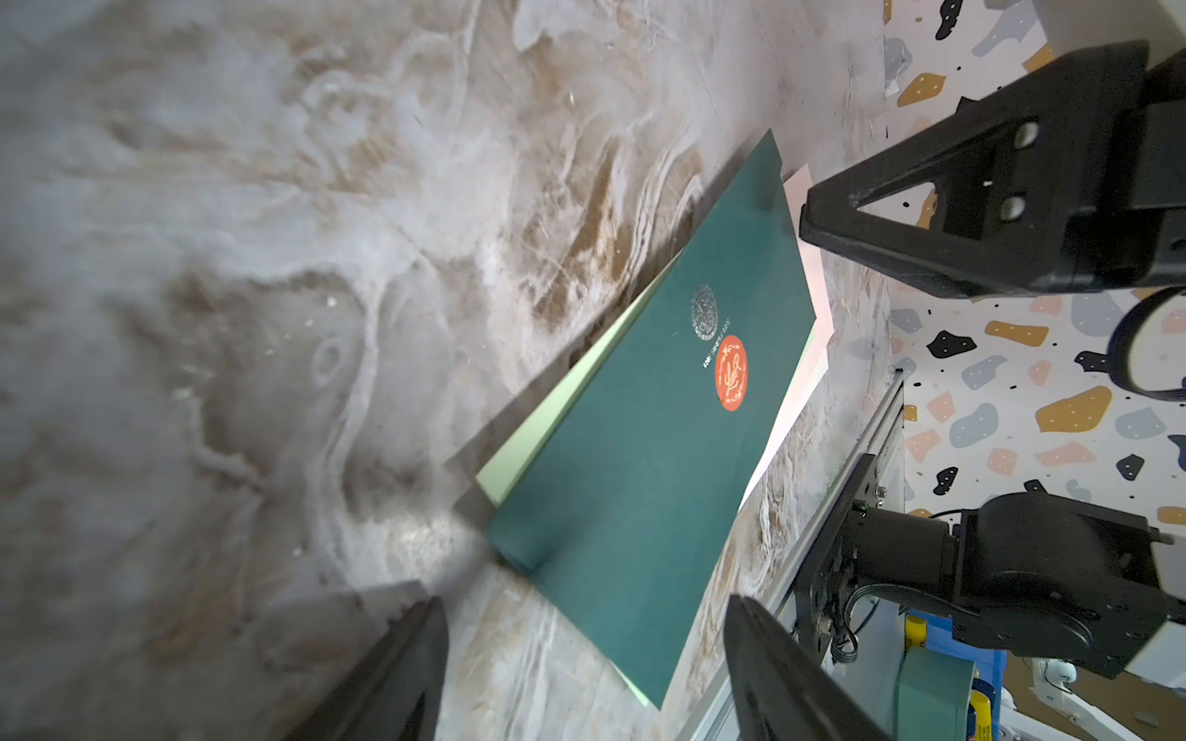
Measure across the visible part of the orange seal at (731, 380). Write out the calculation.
Real size ≈ 3.1 cm
Edges: (731, 335), (731, 410)
Size in the image = 410 - 335 = 75 px
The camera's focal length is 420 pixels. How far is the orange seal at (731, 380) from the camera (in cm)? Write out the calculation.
Distance from the camera = focal length * real size / size in the image = 420 * 3.1 / 75 = 17.4 cm
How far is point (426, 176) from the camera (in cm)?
9.2
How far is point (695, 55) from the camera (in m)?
0.169
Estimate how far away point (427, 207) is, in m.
0.093
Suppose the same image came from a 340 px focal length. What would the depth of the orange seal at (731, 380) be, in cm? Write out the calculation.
Distance from the camera = focal length * real size / size in the image = 340 * 3.1 / 75 = 14.1 cm
